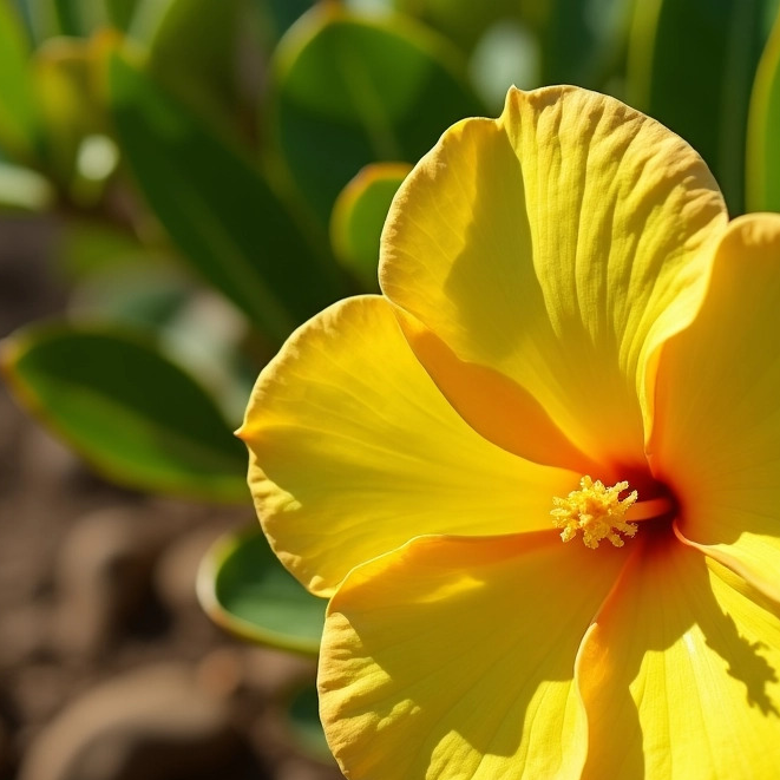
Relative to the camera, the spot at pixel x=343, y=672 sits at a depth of 24.8 cm.
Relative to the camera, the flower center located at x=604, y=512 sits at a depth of 24.9 cm.
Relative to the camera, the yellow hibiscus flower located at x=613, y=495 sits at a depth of 24.8 cm.
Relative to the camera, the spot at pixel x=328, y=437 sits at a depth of 25.5 cm.
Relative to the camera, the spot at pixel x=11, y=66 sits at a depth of 36.5 cm.
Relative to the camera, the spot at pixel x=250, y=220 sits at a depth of 34.6 cm.
